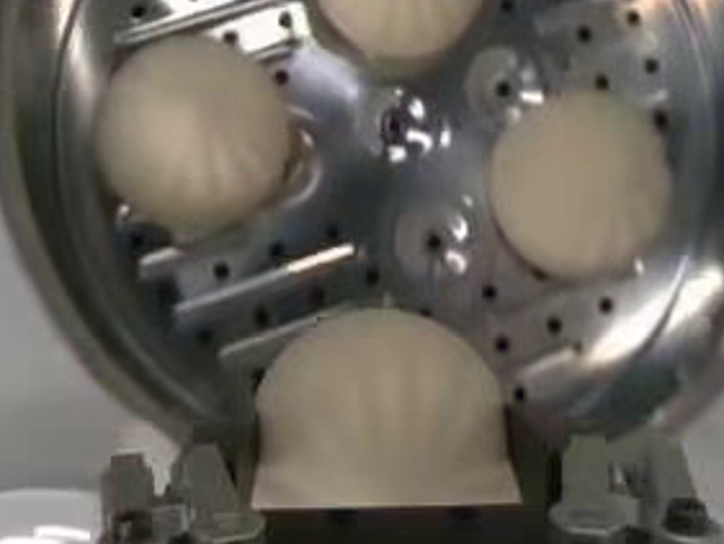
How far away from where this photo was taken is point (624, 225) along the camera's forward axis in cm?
33.4

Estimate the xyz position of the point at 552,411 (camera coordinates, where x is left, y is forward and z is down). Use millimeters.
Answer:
(-79, 355, 58)

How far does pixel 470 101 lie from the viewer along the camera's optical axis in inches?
14.64

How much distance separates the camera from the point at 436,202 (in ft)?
1.21

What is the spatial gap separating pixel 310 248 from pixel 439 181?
2.49 inches

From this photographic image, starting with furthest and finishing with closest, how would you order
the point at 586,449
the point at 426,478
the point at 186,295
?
the point at 186,295 > the point at 426,478 > the point at 586,449

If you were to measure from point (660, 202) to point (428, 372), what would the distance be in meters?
0.16

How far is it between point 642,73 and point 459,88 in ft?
0.27

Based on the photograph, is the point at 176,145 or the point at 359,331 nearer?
the point at 359,331

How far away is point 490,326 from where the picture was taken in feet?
1.20

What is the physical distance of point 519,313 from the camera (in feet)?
1.21

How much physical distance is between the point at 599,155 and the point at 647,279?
6.4 centimetres

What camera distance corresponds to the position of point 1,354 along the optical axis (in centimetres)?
48.7

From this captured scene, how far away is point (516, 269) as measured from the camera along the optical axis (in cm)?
36.9

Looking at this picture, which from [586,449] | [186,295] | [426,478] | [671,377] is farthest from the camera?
[186,295]

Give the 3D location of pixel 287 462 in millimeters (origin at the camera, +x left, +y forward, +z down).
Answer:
(19, 222, 49)

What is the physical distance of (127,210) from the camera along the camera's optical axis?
0.35m

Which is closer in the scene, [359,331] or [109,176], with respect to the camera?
[359,331]

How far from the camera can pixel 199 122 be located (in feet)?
1.04

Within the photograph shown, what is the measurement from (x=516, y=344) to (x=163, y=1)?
209 millimetres

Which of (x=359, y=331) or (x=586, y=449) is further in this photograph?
(x=359, y=331)

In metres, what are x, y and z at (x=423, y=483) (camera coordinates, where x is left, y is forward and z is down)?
(-0.016, 0.218, 0.054)

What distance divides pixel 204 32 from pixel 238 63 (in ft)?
0.12
